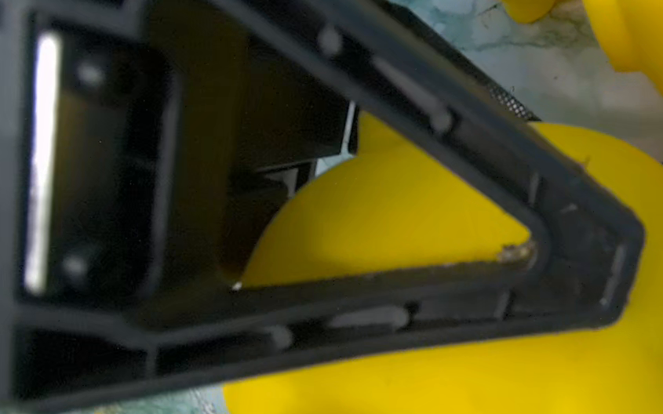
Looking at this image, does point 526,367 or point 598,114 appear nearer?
point 526,367

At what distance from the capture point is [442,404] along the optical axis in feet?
0.247

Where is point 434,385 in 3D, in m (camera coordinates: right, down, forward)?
(0.015, 0.025, 0.076)

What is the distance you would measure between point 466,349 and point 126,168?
0.049 meters

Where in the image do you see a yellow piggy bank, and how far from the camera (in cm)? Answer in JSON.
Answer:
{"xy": [493, 372], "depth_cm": 7.3}

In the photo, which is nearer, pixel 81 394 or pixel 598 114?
pixel 81 394

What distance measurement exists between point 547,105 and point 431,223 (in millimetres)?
147

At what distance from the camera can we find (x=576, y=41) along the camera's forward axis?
0.674 feet

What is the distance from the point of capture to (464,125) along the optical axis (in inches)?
2.55

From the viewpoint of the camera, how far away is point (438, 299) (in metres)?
0.072

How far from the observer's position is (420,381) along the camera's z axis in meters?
0.077

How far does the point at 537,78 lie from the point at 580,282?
16.7 cm

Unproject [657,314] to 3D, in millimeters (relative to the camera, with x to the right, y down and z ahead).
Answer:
(51, 15, 71)

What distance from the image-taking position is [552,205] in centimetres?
6.4

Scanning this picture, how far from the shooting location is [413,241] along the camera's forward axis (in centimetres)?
8.1

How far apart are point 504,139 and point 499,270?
17 mm

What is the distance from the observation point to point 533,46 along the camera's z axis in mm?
219
